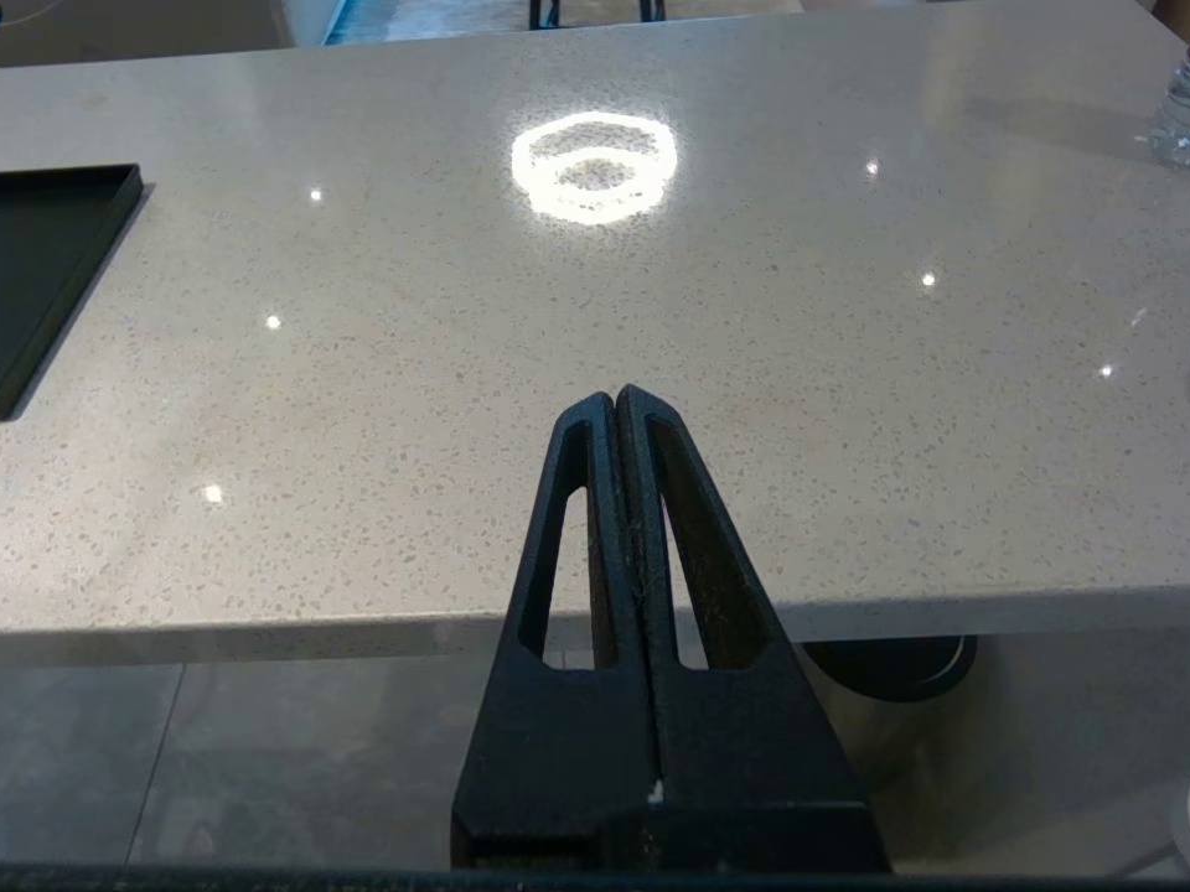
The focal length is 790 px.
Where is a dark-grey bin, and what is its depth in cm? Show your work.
Location: (891, 664)
Endpoints: (824, 674), (971, 667)
Apparent size = sqrt((971 - 824)**2 + (674 - 667)**2) = 147 px
Physical size ~ 16.1 cm
Distance = focal length * physical size / apparent size = 790 * 16.1 / 147 = 86.5 cm
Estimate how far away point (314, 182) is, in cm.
56.4
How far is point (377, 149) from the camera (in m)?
0.590
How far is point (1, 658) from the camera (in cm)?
35.5
